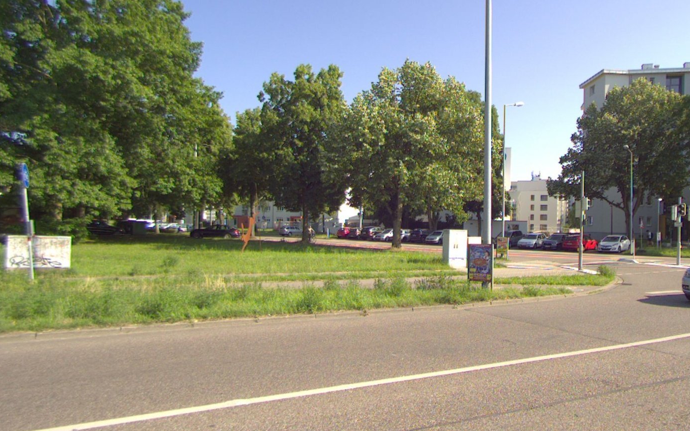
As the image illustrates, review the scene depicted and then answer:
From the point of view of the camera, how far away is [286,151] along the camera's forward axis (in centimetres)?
3640

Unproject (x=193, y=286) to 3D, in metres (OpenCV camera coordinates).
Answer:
(-3.09, 1.41, 10.60)

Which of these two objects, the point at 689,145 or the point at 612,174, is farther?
the point at 612,174

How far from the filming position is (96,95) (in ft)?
119

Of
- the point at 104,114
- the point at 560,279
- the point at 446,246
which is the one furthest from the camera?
the point at 104,114

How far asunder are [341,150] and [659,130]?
3676 cm

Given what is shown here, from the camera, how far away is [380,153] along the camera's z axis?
3069cm

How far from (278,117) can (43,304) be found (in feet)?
101

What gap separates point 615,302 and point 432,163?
1752 centimetres

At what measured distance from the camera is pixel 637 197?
52.5m

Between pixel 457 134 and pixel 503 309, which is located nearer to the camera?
pixel 503 309

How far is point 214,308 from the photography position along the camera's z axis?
8.42m

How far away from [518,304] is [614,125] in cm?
4647

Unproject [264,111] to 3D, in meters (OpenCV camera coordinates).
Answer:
(-5.61, -7.15, 36.25)

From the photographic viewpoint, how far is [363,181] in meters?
33.7

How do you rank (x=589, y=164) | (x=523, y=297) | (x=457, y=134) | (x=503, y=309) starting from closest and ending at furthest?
(x=503, y=309) < (x=523, y=297) < (x=457, y=134) < (x=589, y=164)

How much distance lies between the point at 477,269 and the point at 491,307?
2413 mm

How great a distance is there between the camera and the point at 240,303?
9314 millimetres

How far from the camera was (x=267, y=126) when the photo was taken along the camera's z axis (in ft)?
125

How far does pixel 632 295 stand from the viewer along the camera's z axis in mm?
11122

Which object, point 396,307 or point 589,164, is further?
point 589,164

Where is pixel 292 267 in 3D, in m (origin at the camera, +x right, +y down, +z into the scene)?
(-1.86, 1.83, 18.31)

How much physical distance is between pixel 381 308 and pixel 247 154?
104 ft
